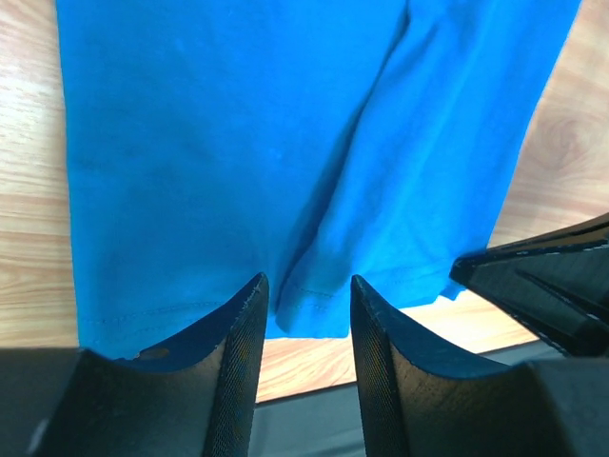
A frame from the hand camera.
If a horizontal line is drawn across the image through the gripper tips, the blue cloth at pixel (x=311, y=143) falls above it.
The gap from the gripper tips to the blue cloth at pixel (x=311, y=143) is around 55 millimeters.
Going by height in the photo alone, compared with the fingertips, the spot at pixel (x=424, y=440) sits lower.
